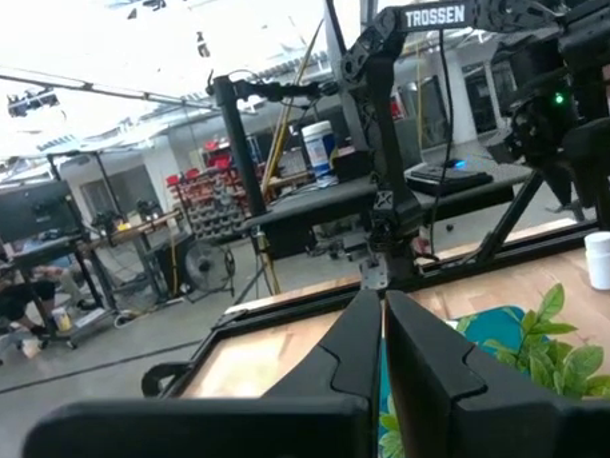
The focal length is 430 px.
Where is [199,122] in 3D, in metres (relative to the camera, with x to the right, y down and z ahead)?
(-1.077, -1.102, 4.581)

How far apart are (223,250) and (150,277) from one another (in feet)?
2.291

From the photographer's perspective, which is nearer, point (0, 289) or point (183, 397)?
point (183, 397)

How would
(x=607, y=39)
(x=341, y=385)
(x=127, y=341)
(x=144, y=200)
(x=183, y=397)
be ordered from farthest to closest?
1. (x=144, y=200)
2. (x=127, y=341)
3. (x=183, y=397)
4. (x=607, y=39)
5. (x=341, y=385)

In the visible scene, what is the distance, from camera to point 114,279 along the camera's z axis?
409.8 centimetres

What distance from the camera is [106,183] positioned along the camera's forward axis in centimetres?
450.2

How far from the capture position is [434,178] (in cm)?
119.7

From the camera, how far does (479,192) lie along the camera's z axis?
1065 mm

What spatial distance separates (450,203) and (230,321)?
2.051 ft

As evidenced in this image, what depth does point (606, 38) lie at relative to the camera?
0.413m

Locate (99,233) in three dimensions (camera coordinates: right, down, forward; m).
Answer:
(-1.828, 0.037, 4.026)

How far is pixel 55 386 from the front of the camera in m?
3.038

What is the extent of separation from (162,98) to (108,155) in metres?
0.802

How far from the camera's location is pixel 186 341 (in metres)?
3.041

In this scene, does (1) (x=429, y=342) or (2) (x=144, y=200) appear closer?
(1) (x=429, y=342)

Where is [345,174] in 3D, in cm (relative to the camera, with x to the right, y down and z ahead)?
(13.5, -18.1, 143.1)

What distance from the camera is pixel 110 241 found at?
13.273 ft

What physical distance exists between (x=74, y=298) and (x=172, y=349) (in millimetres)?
1526

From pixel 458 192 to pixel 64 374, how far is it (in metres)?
3.173

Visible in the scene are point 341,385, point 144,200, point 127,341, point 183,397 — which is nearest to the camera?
point 341,385

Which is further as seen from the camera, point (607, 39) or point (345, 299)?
point (345, 299)

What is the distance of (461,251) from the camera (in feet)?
2.738

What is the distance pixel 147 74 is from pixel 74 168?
3.889 ft
